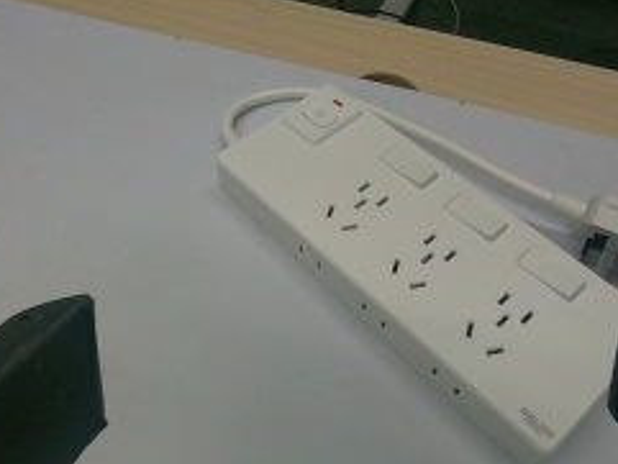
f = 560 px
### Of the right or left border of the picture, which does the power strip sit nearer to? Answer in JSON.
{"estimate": "right"}

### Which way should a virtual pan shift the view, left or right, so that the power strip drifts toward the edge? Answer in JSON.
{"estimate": "left"}

